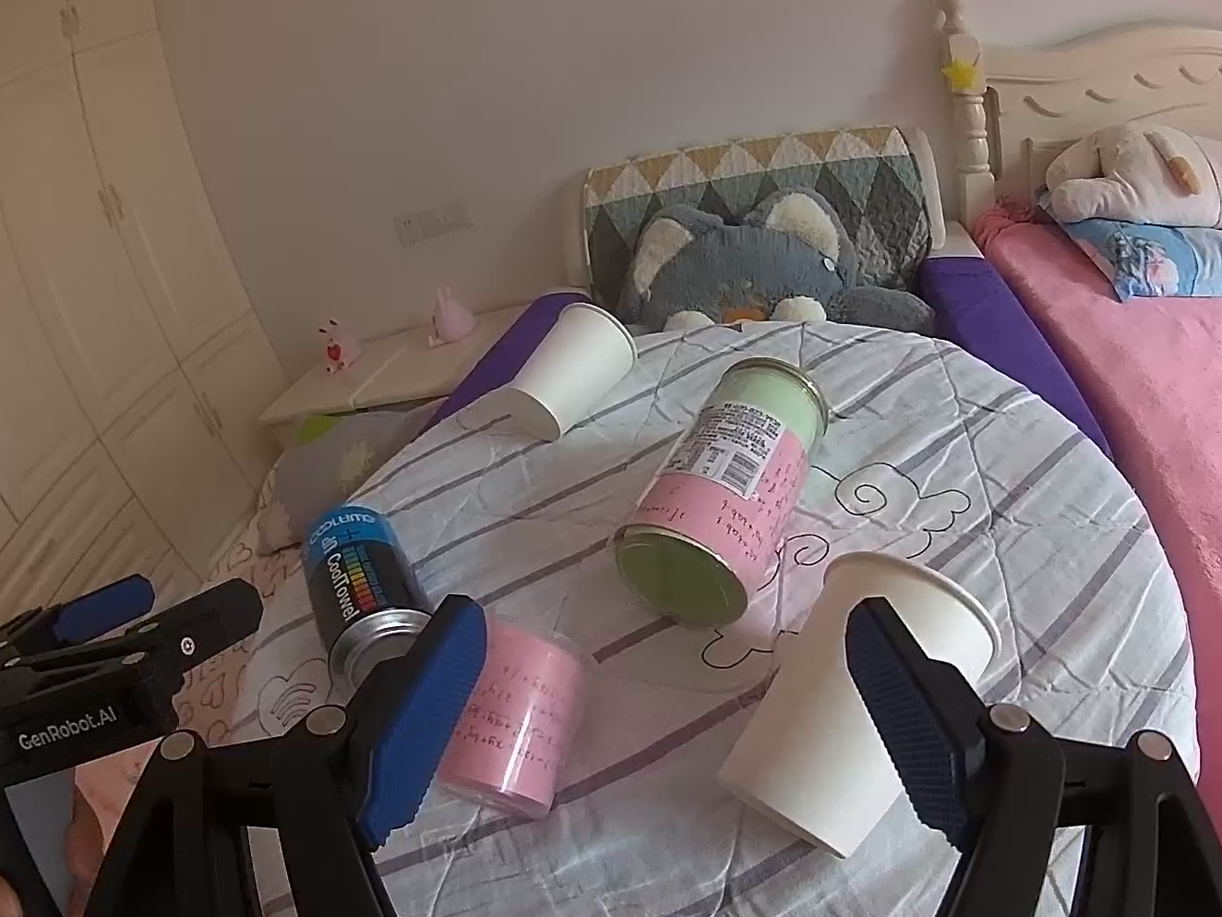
[request] What is the maximum extent of the white paper cup at (589, 352)?
(A) 19.0 cm
(B) 10.7 cm
[reply] B
[request] Can you estimate how wide the white paper cup at (589, 352) actually is?
(A) 6.1 cm
(B) 9.6 cm
[reply] A
[request] gripper aperture needed for the pink can at (697, 548)?
(A) 6.2 cm
(B) 3.6 cm
(C) 10.7 cm
(D) 2.1 cm
[reply] A
[request] What's the depth to the white paper cup at (589, 352)?
(A) 40.8 cm
(B) 67.5 cm
(C) 111.7 cm
(D) 184.8 cm
[reply] A
[request] Who is nearer to the camera, the pink can at (697, 548) or the pink paper roll?
(A) the pink can
(B) the pink paper roll
[reply] B
